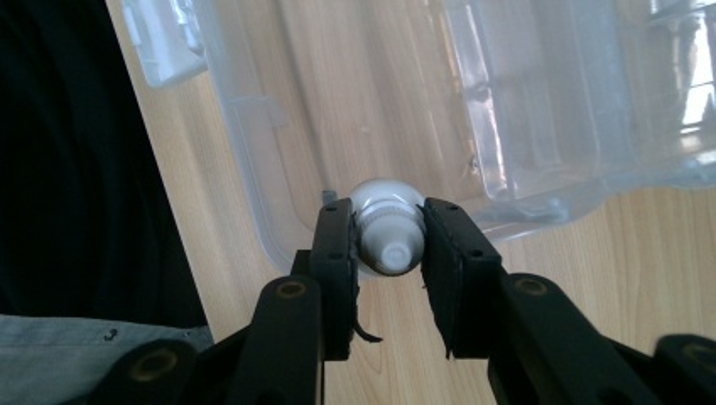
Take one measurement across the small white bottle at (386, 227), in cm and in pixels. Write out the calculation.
Physical size ≈ 1.7 cm
Endpoints: (358, 229), (422, 225)
Apparent size = √((422 - 358)² + (229 - 225)²) = 64 px
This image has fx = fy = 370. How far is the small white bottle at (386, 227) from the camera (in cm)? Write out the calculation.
Depth = focal length · physical size / apparent size = 370 · 1.7 / 64 = 9.8 cm
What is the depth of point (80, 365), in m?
0.313
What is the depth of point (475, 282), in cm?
7.3
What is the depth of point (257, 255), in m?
0.283
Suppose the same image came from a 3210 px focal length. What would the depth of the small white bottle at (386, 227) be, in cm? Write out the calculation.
Depth = focal length · physical size / apparent size = 3210 · 1.7 / 64 = 85.3 cm
